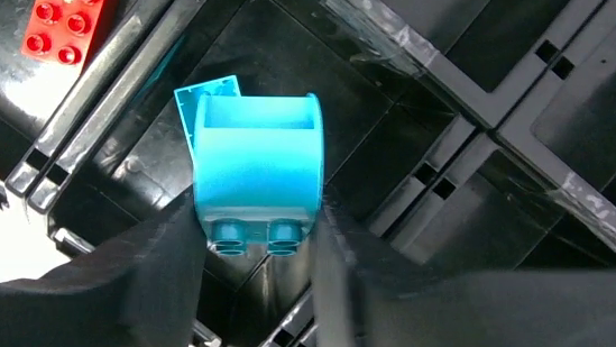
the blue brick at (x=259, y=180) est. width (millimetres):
38
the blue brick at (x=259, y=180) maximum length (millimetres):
53
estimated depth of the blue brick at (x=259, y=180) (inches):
5
